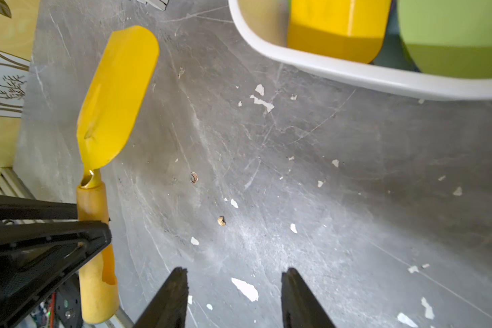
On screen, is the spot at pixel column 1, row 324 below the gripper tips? Yes.
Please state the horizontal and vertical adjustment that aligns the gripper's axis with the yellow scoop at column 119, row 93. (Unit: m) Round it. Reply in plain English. The in-plane displacement from the gripper axis to the yellow scoop at column 119, row 93 amounts to 0.07 meters to the left and 0.05 meters up.
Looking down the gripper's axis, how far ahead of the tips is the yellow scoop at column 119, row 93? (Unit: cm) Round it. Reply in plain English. Along where the gripper points, the separation between its tips and the yellow scoop at column 119, row 93 is 8 centimeters.
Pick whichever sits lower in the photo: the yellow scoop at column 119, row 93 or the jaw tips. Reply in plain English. In the photo, the jaw tips appear lower than the yellow scoop at column 119, row 93.
